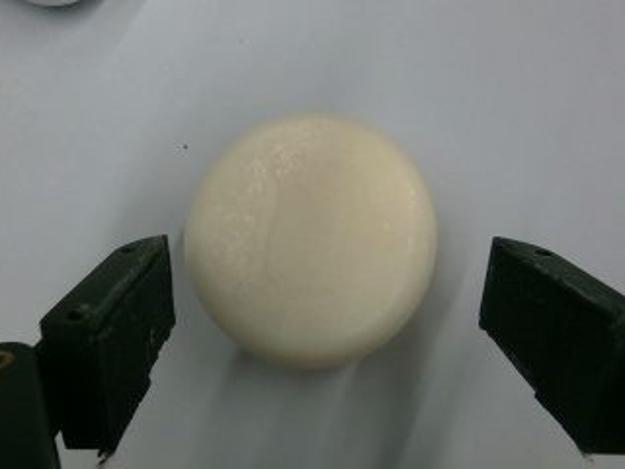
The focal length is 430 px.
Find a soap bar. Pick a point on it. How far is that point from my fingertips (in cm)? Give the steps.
Where the fingertips would meet: pixel (327, 262), depth ≈ 11.4 cm
Soap bar: pixel (313, 227), depth ≈ 10.3 cm
Ahead = object depth − fingertip depth = 10.3 − 11.4 = -1.1 cm
Right of the fingertips ≈ -0.4 cm
Down from the fingertips ≈ -0.9 cm
Total distance = √(ahead² + right² + down²) = √((-1.1)² + (-0.4)² + (-0.9)²) = 1.5 cm
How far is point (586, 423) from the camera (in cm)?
6.8
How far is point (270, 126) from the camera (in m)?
0.113
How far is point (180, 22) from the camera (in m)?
0.164
